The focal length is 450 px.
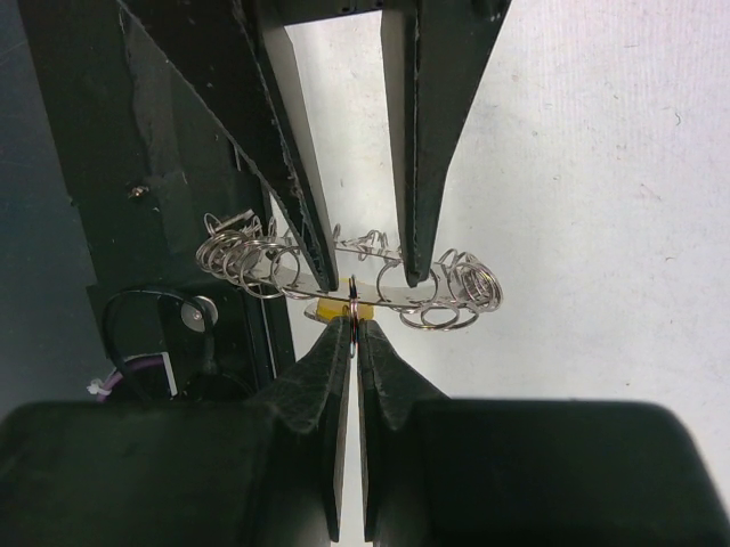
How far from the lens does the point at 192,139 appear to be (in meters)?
0.341

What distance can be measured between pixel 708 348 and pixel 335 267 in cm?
39.5

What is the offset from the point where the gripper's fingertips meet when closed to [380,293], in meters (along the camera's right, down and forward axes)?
(0.009, -0.011, 0.011)

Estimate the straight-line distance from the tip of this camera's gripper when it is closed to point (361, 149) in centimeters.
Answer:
22.2

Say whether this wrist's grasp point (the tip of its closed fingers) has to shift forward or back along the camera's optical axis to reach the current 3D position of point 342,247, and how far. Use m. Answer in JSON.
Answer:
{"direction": "forward", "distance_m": 0.208}

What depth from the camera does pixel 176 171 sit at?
34.6 cm

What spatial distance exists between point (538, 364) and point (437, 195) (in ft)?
1.038

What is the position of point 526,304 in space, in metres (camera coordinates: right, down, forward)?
(0.135, 0.027, 0.368)

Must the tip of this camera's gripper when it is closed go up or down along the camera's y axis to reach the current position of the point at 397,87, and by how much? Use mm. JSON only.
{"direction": "up", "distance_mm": 59}

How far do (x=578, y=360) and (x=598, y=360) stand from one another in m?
0.017

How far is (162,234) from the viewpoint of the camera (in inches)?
14.05

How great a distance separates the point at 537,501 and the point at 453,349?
0.358 m

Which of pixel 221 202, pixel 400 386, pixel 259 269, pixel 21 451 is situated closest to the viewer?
pixel 21 451

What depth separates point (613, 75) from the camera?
1.078 feet

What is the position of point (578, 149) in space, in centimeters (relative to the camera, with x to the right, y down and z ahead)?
(16.5, -9.3, 34.1)

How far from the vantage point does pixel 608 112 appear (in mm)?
334

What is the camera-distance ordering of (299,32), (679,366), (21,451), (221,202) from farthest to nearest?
(679,366), (221,202), (299,32), (21,451)

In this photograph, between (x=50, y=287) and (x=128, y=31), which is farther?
(x=50, y=287)

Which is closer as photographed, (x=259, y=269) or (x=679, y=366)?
(x=259, y=269)

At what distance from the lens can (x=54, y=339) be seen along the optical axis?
1.244ft

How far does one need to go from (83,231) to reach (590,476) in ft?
1.338

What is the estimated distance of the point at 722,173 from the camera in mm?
344

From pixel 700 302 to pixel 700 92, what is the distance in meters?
0.166

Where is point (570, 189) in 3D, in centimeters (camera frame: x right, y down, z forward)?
(16.2, -6.4, 34.7)

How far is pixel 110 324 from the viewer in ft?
1.223

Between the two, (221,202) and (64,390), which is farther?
(64,390)

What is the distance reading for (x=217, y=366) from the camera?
1.206ft
